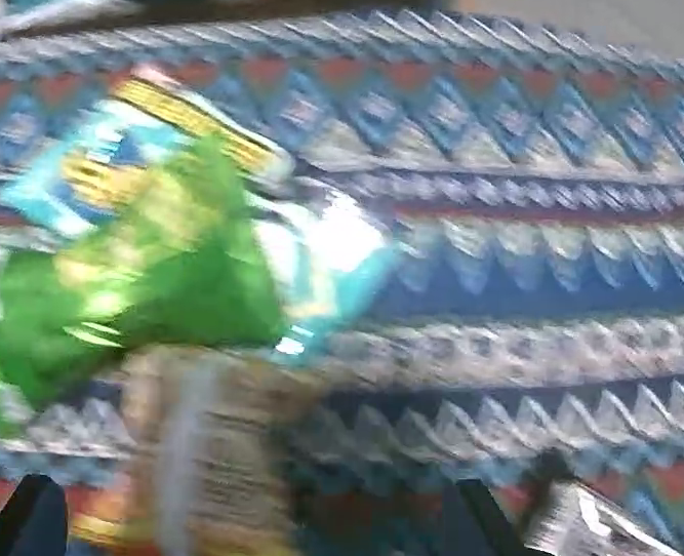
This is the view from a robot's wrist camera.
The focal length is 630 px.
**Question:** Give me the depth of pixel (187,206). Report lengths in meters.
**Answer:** Pixel (187,206) lies at roughly 0.215 metres from the camera.

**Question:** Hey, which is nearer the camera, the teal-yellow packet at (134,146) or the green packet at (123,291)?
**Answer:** Of the teal-yellow packet at (134,146) and the green packet at (123,291), the camera is closer to the green packet.

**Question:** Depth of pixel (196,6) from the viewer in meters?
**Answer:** The z-distance from the camera to pixel (196,6) is 0.439 metres.

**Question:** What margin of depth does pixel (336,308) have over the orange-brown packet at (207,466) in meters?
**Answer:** The distance from the camera to pixel (336,308) exceeds that to the orange-brown packet at (207,466) by 0.073 metres.

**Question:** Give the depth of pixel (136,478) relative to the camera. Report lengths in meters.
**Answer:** The distance between the camera and pixel (136,478) comes out to 0.192 metres.

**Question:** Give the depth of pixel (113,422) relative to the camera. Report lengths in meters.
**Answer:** Pixel (113,422) sits 0.239 metres from the camera.

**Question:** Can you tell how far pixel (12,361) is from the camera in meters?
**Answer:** The distance from the camera to pixel (12,361) is 0.206 metres.

